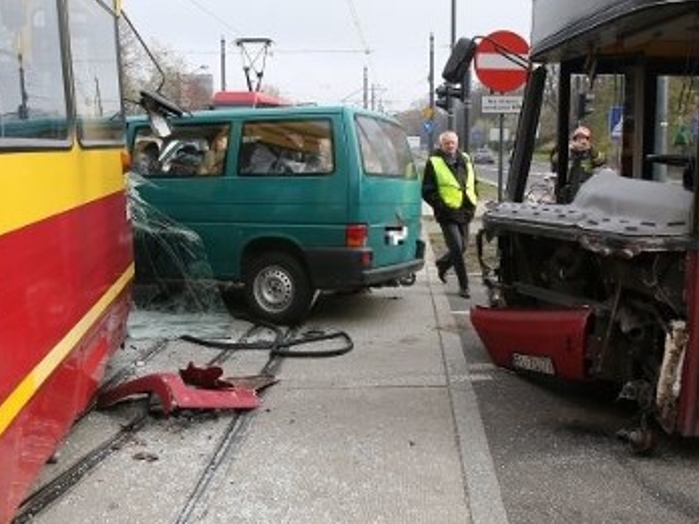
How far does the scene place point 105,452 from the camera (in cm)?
422

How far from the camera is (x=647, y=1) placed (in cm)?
380

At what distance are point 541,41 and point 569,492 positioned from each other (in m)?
3.10

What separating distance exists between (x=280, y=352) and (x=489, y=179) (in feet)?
98.1

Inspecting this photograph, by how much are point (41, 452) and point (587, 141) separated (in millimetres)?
4671

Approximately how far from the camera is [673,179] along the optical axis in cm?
557

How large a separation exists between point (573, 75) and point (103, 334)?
3.78 meters

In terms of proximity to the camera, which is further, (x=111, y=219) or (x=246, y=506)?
(x=111, y=219)

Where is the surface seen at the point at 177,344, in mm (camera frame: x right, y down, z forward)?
(-1385, 659, 6467)

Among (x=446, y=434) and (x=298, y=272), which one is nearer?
(x=446, y=434)

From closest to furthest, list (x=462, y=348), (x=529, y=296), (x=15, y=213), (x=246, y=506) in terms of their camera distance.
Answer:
(x=15, y=213) < (x=246, y=506) < (x=529, y=296) < (x=462, y=348)

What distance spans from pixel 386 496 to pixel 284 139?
3998mm

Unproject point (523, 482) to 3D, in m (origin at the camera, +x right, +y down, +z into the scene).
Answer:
(0.83, 1.06, 3.90)

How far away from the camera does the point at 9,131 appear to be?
282cm

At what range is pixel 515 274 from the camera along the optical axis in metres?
5.51

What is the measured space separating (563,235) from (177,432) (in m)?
2.43

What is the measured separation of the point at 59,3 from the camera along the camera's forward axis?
3.67 m

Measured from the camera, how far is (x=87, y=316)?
4072 millimetres

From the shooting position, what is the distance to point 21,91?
303cm

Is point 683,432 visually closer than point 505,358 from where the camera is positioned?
Yes

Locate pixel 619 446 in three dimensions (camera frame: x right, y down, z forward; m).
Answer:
(1.43, 0.98, 4.30)

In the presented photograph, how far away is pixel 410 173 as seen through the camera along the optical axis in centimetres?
772

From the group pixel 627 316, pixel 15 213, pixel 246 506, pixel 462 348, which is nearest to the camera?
pixel 15 213
